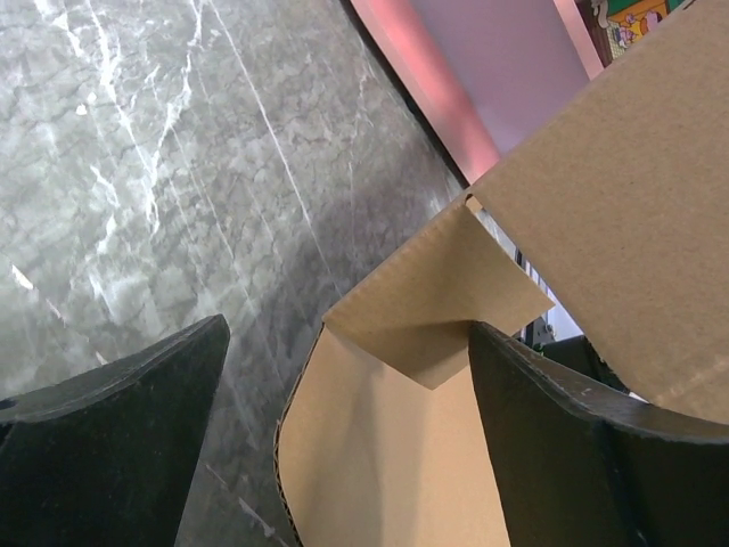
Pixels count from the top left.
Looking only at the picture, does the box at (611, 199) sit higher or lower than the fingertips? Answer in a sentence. In the picture, the box at (611, 199) appears higher than the fingertips.
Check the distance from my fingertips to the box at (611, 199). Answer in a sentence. The gap from the gripper tips to the box at (611, 199) is around 8.6 cm.
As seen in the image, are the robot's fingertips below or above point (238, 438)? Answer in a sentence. The robot's fingertips appear above point (238, 438) in the image.
